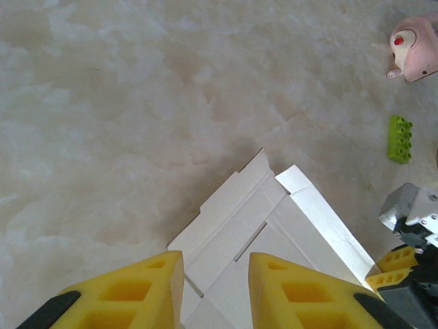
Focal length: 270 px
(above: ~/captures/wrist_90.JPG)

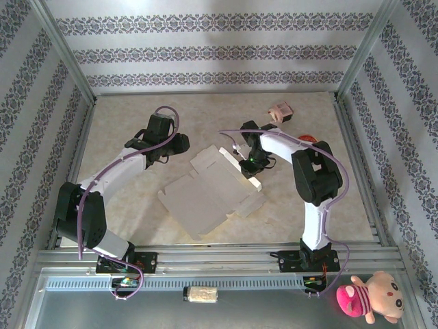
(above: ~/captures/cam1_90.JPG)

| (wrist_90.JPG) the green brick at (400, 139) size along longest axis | 0.065 m |
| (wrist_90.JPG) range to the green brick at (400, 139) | 0.365 m |
